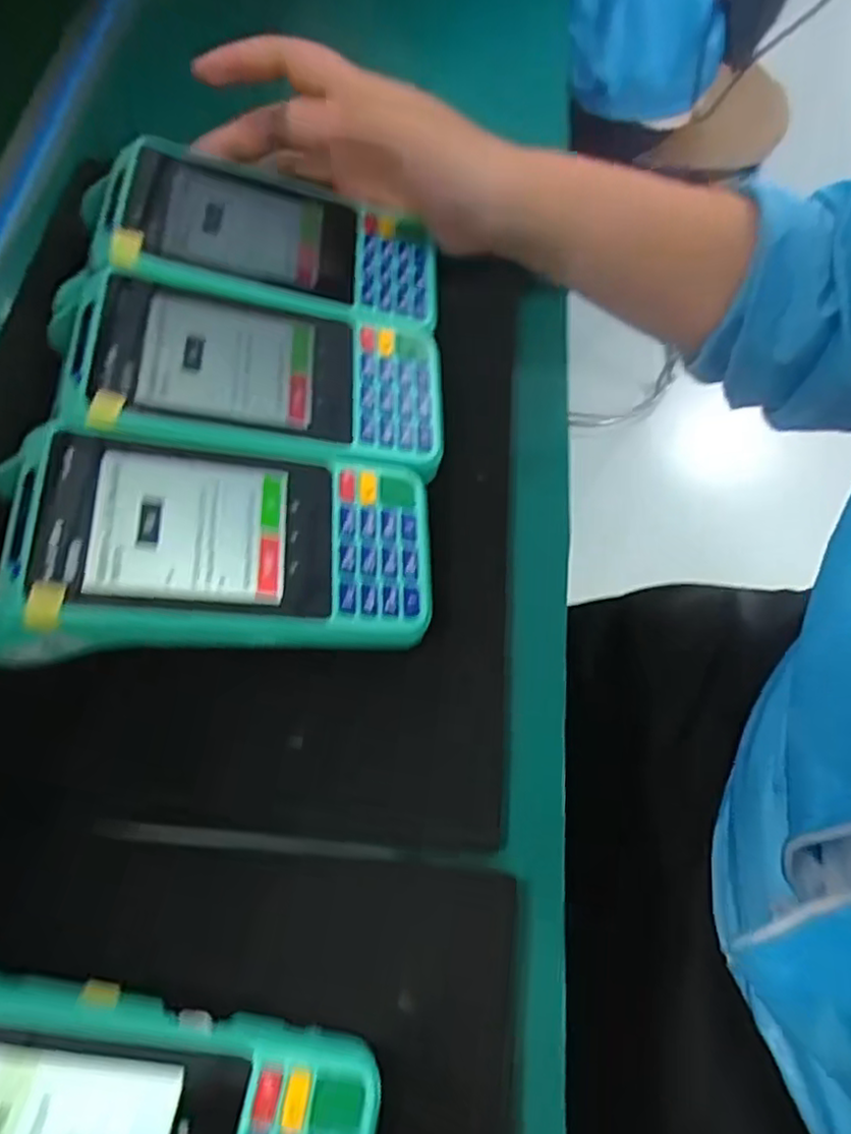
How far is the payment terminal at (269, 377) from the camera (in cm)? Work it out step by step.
Opposite edges: (47, 337), (441, 407)
Real size ≈ 16.9 cm
Apparent size = sqrt((441 - 47)^2 + (407 - 337)^2) = 400 px
Focal length ≈ 680 px
Depth = focal length * real size / apparent size = 680 * 16.9 / 400 = 28.7 cm
